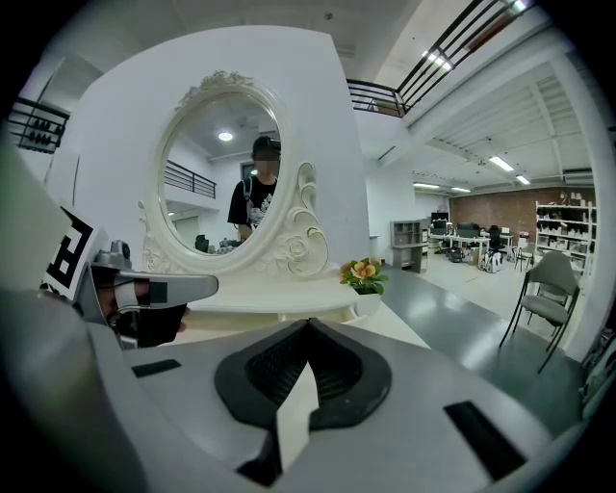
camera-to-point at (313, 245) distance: 15.0 inches
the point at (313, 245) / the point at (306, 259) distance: 1.7 inches
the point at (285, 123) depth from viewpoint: 13.1 inches
